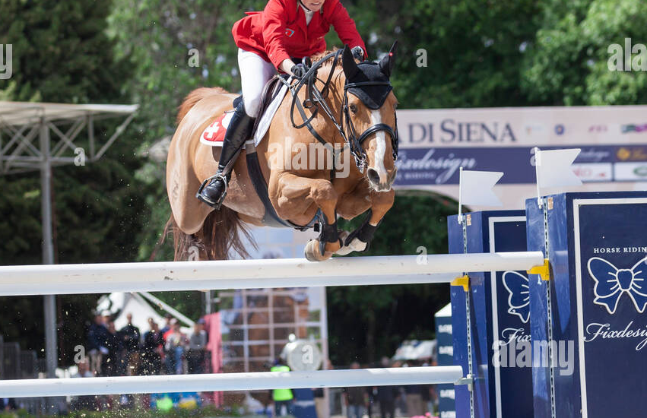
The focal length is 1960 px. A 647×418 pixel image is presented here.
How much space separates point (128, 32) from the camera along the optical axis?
37.6 m

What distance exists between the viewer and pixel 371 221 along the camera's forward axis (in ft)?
26.0

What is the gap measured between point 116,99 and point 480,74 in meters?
10.7

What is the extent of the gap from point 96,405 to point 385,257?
499 inches

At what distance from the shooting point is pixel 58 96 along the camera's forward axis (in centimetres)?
3252

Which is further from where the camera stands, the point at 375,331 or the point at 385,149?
the point at 375,331

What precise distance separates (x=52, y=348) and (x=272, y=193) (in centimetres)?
1629

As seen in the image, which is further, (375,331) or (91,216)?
(375,331)

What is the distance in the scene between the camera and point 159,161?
3510 cm

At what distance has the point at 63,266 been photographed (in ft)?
22.8

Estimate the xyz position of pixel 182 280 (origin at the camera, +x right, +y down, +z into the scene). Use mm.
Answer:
(-502, 252, 6960)

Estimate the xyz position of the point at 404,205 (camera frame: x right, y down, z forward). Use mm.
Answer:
(1549, -66, 37701)

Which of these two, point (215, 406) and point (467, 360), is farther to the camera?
point (215, 406)

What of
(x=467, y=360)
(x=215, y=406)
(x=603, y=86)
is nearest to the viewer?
(x=467, y=360)

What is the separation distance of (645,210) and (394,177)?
1042 millimetres

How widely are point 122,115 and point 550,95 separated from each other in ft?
54.8

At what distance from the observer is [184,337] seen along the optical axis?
79.0ft

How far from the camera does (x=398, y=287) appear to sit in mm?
38338

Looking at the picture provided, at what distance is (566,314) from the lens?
6.75 m

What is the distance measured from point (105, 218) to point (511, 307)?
25167 mm

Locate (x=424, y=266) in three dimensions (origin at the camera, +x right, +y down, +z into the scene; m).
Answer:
(0.36, 0.20, 6.97)

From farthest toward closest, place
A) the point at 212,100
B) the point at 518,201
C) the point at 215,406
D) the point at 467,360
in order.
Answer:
1. the point at 518,201
2. the point at 215,406
3. the point at 212,100
4. the point at 467,360

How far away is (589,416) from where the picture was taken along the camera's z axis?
663cm
